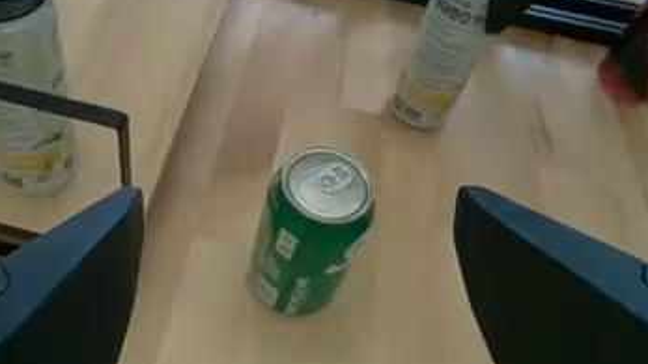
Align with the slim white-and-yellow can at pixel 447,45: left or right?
Right
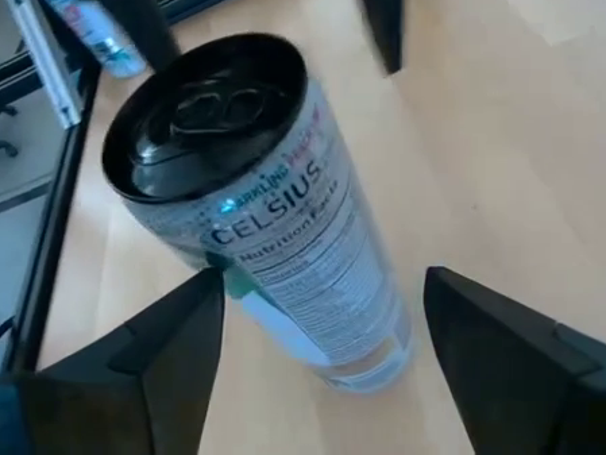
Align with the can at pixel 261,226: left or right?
Left
